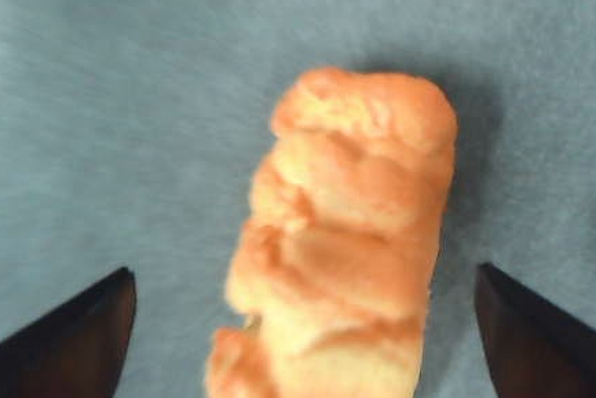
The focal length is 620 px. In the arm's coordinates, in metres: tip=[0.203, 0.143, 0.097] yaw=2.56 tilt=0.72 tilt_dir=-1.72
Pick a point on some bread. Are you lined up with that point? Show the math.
Bread: at (335, 256)
Spot straight below the gripper: (351, 291)
Offset right in the picture ≈ -0.005 m
Offset up in the picture ≈ 0.008 m
Picture right, in the arm's axes = (cos(yaw), sin(yaw)) = (cos(2.56), sin(2.56)) = (-0.836, 0.549)
Picture up, in the arm's axes = (-sin(yaw), cos(yaw)) = (-0.549, -0.836)
Move = offset right * picture right + offset up * picture up = -0.005 * (-0.836, 0.549) + 0.008 * (-0.549, -0.836) = (0.000, -0.009) m
Target = tip + move = (0.203, 0.143) + (0.000, -0.009) = (0.203, 0.134) m
Distance to move = sqrt(0.000^2 + (-0.009)^2) = 0.009 m
Lined up (within 0.02 m)? 0.009 < 0.02, so yes
